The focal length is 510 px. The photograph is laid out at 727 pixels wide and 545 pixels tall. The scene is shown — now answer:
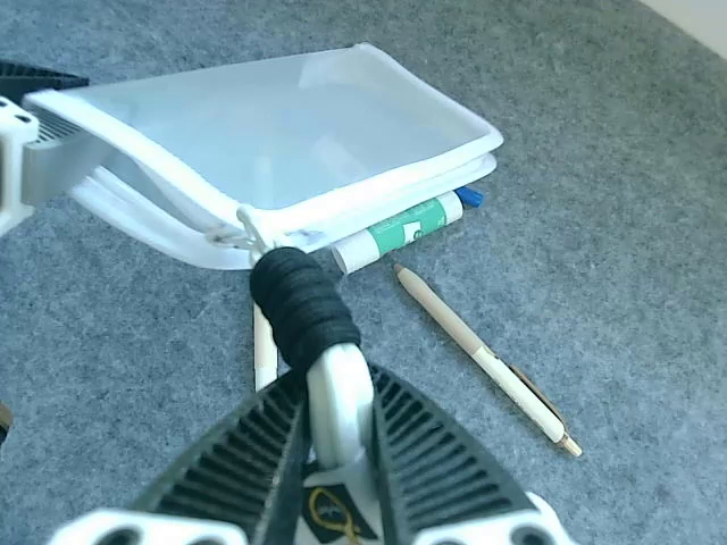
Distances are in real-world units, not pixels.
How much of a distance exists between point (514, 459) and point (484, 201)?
16.1 centimetres

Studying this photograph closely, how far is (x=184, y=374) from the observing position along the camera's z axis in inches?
10.81

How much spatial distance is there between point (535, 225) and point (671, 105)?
166 millimetres

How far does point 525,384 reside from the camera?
0.297 metres

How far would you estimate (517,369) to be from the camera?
0.297m

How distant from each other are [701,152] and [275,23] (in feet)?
1.072

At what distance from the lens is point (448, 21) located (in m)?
0.393

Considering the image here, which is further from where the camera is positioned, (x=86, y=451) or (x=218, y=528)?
(x=86, y=451)

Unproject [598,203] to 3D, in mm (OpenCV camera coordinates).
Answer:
(151, -47, 352)

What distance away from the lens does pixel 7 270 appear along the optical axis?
0.919 ft

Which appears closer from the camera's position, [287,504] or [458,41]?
[287,504]

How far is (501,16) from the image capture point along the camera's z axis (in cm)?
40.2

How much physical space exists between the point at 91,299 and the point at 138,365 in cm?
4.6

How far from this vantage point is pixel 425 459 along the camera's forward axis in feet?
0.303

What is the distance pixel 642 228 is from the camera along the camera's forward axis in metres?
0.350

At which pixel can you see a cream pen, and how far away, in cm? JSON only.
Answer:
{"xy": [483, 358], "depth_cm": 29.3}

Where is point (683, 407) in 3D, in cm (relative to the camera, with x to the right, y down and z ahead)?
(18.4, 8.1, 30.9)

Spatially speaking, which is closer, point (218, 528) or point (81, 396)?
point (218, 528)

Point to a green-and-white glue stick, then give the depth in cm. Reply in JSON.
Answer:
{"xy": [408, 233], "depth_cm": 30.4}
